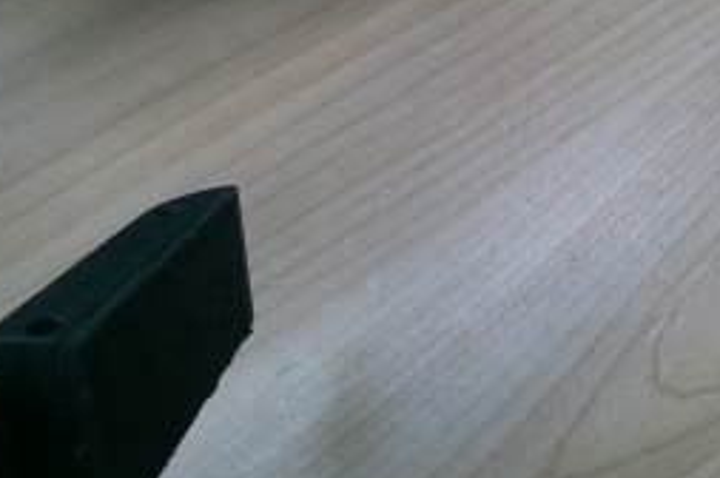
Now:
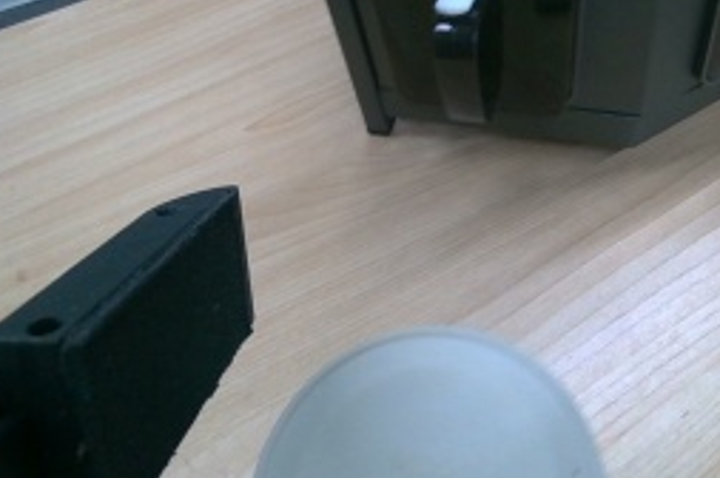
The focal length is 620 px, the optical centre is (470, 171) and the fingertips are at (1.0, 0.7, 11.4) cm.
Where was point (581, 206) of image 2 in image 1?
[210, 29]
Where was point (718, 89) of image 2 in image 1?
out of view
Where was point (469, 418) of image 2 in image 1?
out of view
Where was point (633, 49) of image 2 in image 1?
out of view
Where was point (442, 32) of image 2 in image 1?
out of view
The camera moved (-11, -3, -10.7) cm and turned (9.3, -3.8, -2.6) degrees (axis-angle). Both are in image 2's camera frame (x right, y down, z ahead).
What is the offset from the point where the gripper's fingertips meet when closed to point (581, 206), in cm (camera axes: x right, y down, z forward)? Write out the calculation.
Same point in image 1: (210, 29)
Lens distortion: small
Without the rotation = (210, 29) rotated by (-9.3, 3.8, 2.6) degrees = (267, 124)
Parallax in x = 267 − 581 = -314 px
Pixels from centre = 267 − 470 = -203 px
Depth = (focal length × move right − pixels from centre × move ahead) ÷ parallax = (620 × (-11) − (-203) × (-10.7)) ÷ (-314) = (-6820 − 2172.1) ÷ (-314) = -8992.1 ÷ (-314) = 28.6 cm
Right of the camera = (x − centre x) × depth ÷ focal length = (581 − 470) × 28.6 ÷ 620 = 5.1 cm
Down from the camera = (y − centre y) × depth ÷ focal length = (206 − 171) × 28.6 ÷ 620 = 1.6 cm
From the fingertips = (right, down, depth) − fingertips = (5.1, 1.6, 28.6) − (1.0, 0.7, 11.4) = (4.1, 0.9, 17.2) cm
Between the fingers? no
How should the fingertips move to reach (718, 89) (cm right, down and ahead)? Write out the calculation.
Same point in image 1: out of view, so can't triangulate
Estimated depth ≈ 30.1 cm
Right of the camera = (x − centre x) × depth ÷ focal length = (718 − 470) × 30.1 ÷ 620 = 12.0 cm
Down from the camera = (y − centre y) × depth ÷ focal length = (89 − 171) × 30.1 ÷ 620 = -4.0 cm
From the fingertips = (right, down, depth) − fingertips = (12.0, -4.0, 30.1) − (1.0, 0.7, 11.4) = (11.0, -4.7, 18.7) cm
Between the fingers? no
